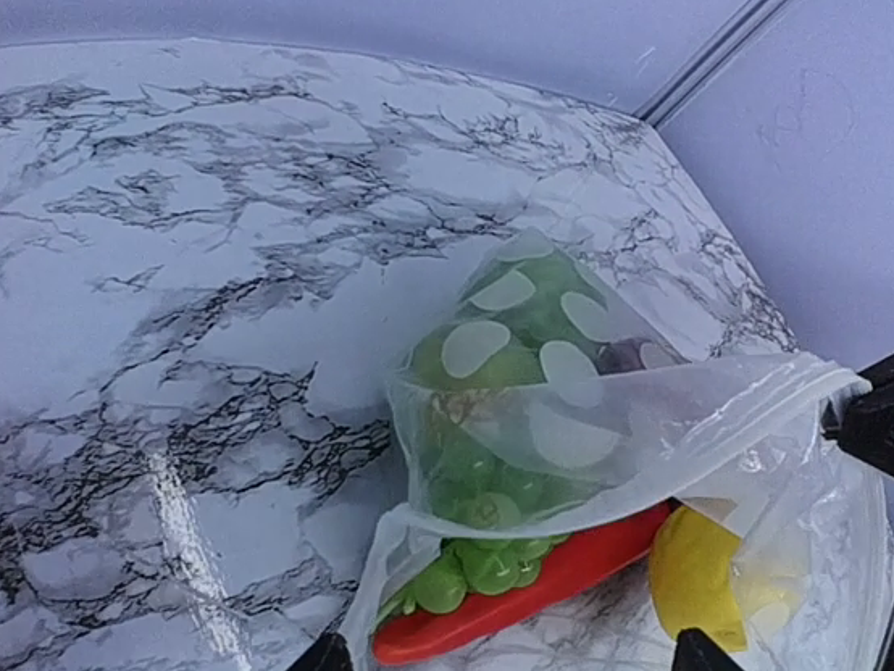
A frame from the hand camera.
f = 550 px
<question>Is the gripper to the left or right of the yellow fruit at (693, 552) in the image?
(A) right (B) left</question>
<answer>(B) left</answer>
<question>Gripper should approach the bag at (717, 436). Up or down in the image?
(A) down (B) up</question>
<answer>(B) up</answer>
<question>From the camera's view, is the bag at (717, 436) to the left of my hand?
(A) Yes (B) No</question>
<answer>(B) No</answer>
<question>Okay, so there's the yellow fruit at (693, 552). Is the bag at (717, 436) farther from the camera than that, or closer?
(A) farther (B) closer</question>
<answer>(B) closer</answer>
